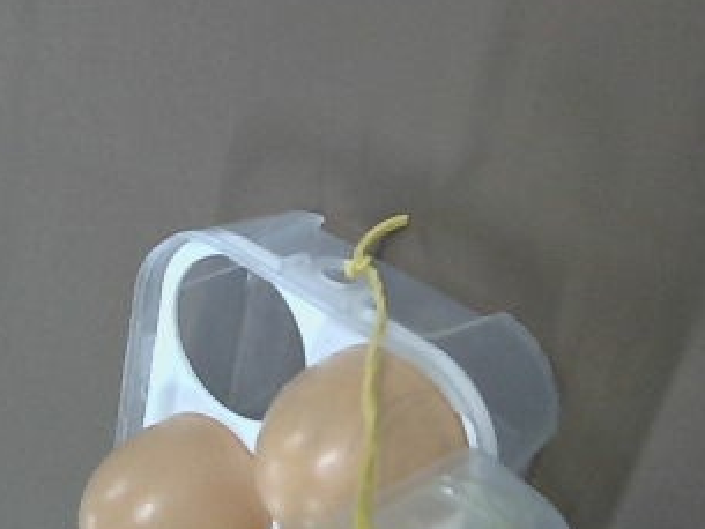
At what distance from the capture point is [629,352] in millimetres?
225

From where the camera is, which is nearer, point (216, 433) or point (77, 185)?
point (216, 433)

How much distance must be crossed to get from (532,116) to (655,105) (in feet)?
0.087

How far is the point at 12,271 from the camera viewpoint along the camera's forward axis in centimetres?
35.8

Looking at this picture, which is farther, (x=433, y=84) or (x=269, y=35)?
(x=269, y=35)

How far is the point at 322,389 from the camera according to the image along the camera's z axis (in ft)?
0.713

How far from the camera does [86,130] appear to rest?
0.317m

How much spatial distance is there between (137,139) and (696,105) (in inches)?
6.32

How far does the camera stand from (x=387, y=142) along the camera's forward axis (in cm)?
25.1

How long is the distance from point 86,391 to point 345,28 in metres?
0.162

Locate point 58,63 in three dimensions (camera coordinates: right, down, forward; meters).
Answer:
(-0.087, -0.060, 0.317)

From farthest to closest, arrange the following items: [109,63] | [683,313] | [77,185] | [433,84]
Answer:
[77,185]
[109,63]
[433,84]
[683,313]

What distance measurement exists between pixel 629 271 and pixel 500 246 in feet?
0.099

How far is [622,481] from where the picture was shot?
23.3 centimetres

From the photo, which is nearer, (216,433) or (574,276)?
(574,276)

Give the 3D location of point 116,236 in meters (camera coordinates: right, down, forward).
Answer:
(-0.071, -0.008, 0.320)

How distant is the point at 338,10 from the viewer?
251 millimetres

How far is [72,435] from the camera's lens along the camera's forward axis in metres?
0.359

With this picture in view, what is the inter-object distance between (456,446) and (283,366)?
0.083m

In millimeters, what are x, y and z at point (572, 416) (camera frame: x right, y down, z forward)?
(49, 34, 237)

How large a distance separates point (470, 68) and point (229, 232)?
66mm

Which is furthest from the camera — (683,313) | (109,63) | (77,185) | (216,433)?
(77,185)

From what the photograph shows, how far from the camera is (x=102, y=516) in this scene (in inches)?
10.03
